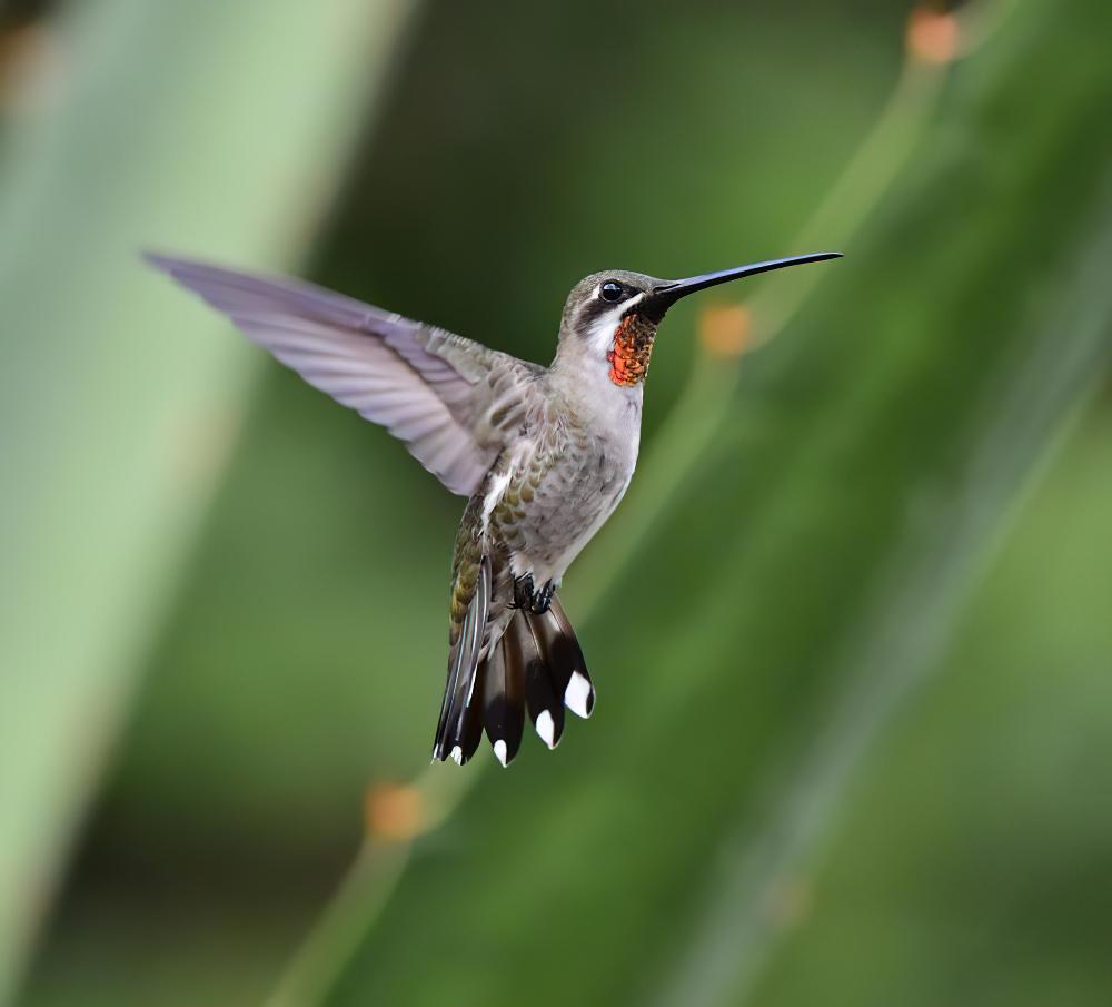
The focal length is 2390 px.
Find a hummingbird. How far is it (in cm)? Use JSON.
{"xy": [489, 457], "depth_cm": 41.8}
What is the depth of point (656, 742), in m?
0.438
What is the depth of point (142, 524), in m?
0.559
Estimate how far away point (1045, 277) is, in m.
0.414
